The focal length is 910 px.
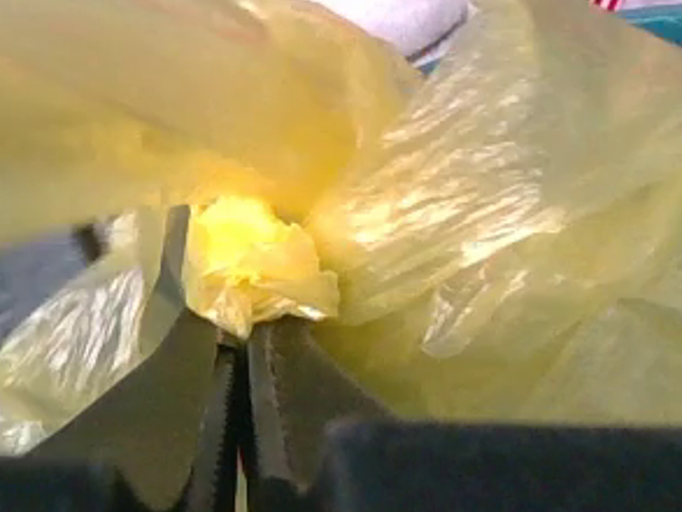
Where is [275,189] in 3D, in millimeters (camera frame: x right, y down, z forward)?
(-10, -10, 136)

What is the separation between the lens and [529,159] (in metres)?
0.143

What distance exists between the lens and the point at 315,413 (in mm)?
90

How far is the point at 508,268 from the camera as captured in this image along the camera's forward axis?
0.449 ft

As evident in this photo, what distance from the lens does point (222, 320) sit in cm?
11.7

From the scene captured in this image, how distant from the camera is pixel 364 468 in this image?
0.035m

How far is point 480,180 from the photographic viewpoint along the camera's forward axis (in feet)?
0.461

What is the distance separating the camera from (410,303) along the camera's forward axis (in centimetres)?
13.4

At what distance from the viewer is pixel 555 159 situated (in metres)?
0.144

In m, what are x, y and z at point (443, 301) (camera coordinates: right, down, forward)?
(0.014, 0.006, 0.134)

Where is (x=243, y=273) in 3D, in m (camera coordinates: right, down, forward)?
(-0.013, 0.002, 0.120)

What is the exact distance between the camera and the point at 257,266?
122 mm
